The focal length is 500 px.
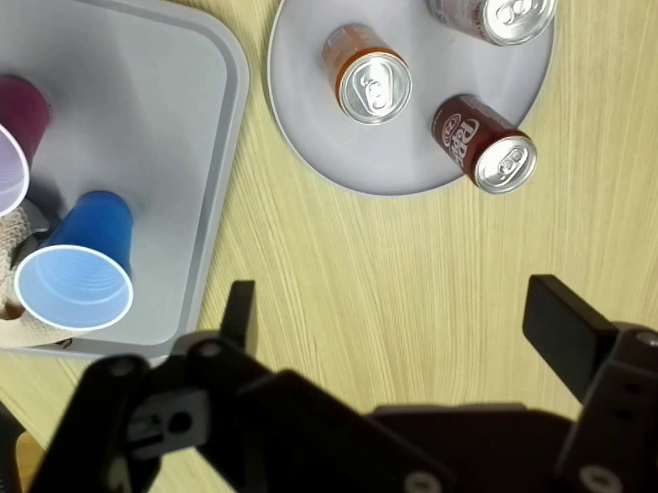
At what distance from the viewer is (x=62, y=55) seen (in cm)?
41.1

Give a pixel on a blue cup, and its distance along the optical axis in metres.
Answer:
[80,266], 0.464 metres

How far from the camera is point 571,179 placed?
0.58 metres

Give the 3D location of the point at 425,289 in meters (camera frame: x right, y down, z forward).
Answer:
(0.119, 0.053, 0.632)

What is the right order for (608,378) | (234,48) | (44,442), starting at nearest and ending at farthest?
(608,378), (234,48), (44,442)

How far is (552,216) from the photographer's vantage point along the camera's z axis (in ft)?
1.97

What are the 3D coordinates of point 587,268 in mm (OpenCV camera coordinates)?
(327, 28, 658)

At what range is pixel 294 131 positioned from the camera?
479 mm

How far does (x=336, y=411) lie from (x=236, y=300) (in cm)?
6.2

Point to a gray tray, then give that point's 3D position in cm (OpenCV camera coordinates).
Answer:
[169,123], at (-15.0, -11.5, 45.9)

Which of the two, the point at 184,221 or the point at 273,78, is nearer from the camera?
the point at 273,78

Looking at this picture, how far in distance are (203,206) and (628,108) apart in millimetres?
453

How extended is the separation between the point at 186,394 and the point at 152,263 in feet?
1.54

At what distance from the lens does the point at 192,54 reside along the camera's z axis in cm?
43.0

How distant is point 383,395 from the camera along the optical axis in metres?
0.73

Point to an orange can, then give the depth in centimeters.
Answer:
(371,83), 36.8 centimeters

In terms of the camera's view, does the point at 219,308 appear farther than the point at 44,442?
No

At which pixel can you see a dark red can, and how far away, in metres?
[480, 140], 0.424 metres

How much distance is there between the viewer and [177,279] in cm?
55.8

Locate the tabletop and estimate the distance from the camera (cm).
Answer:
(347, 274), 59.9 cm

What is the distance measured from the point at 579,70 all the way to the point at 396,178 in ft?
0.67

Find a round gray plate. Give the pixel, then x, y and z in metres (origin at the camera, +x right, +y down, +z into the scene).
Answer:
[381, 154], at (0.053, -0.094, 0.515)

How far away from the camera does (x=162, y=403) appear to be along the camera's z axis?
100 mm
